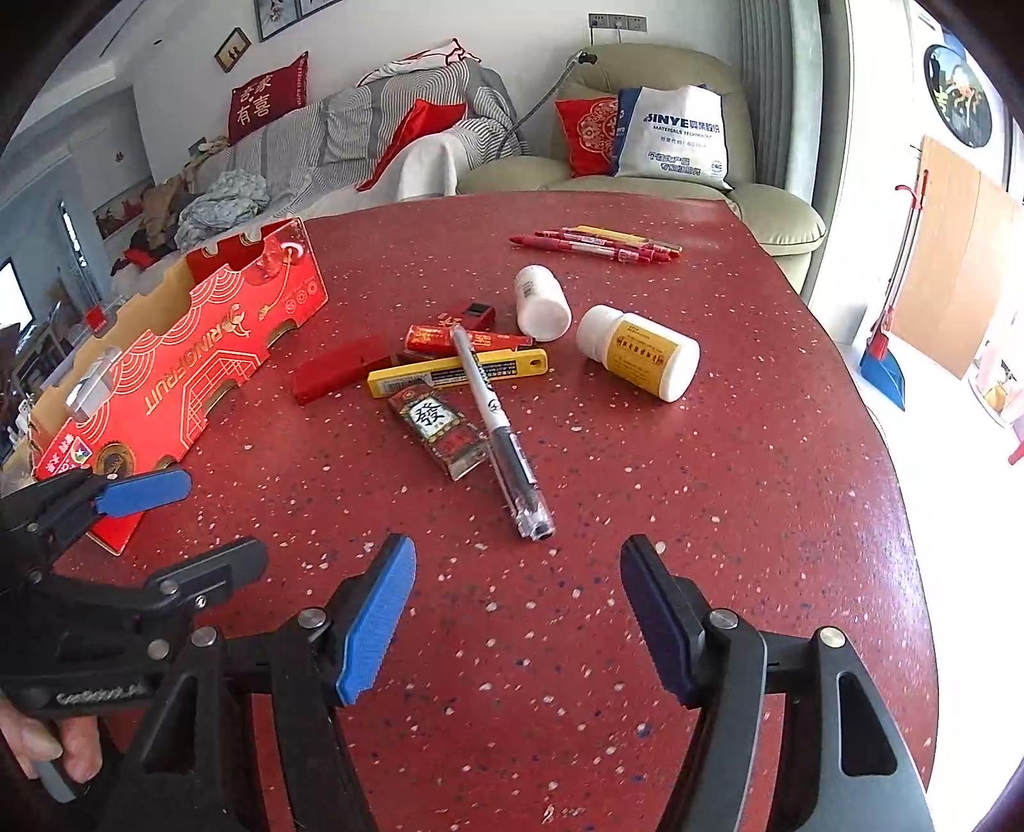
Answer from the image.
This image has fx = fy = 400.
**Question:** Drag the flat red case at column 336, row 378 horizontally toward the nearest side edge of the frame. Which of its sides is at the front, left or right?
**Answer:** left

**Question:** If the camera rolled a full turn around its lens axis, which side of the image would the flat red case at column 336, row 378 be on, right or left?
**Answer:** left

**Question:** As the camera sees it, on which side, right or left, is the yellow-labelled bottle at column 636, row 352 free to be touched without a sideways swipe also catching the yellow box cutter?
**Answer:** right

